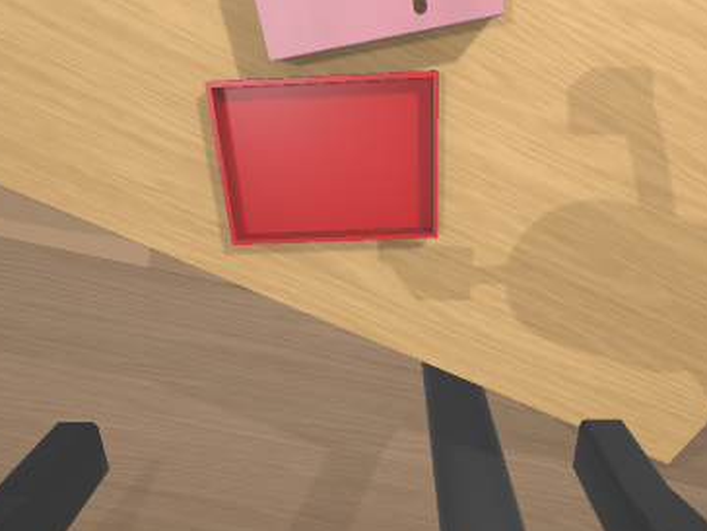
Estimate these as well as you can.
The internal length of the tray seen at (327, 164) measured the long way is 5 in.
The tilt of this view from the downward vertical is 23°.
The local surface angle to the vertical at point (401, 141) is 90°.
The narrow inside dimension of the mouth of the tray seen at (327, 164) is 3 in.
